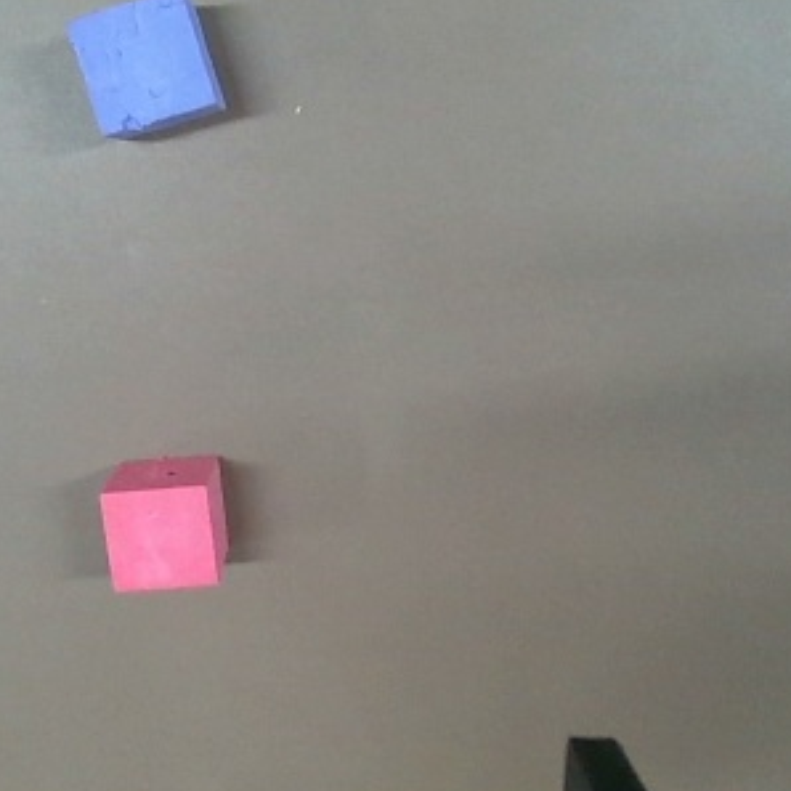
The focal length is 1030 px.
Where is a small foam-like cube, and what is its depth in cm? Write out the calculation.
Position in the image: (149, 78)
Opposite edges: (127, 4), (168, 128)
Apparent size = √((168 − 127)² + (128 − 4)²) = 131 px
Physical size ≈ 6.2 cm
Depth = focal length × physical size ÷ apparent size = 1030 × 6.2 ÷ 131 = 48.7 cm
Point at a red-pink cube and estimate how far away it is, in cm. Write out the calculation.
Position in the image: (163, 503)
Opposite edges: (159, 461), (169, 588)
Apparent size = √((169 − 159)² + (588 − 461)²) = 127 px
Physical size ≈ 7.4 cm
Depth = focal length × physical size ÷ apparent size = 1030 × 7.4 ÷ 127 = 60.0 cm
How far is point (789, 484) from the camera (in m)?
0.626
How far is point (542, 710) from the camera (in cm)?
65.9
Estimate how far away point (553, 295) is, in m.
0.600
